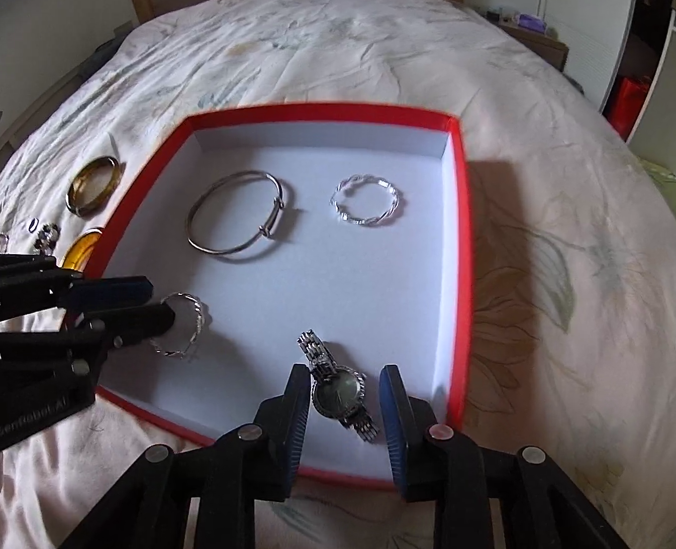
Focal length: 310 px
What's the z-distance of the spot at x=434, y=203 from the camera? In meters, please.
0.183 meters.
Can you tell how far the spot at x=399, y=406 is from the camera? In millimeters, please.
89 millimeters.
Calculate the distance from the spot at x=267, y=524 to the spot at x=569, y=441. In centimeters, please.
14.0 centimeters.
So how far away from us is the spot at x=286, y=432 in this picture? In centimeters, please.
7.5 centimeters.
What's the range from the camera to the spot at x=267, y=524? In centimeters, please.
10.1 centimeters.
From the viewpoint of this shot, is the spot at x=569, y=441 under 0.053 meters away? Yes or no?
No.
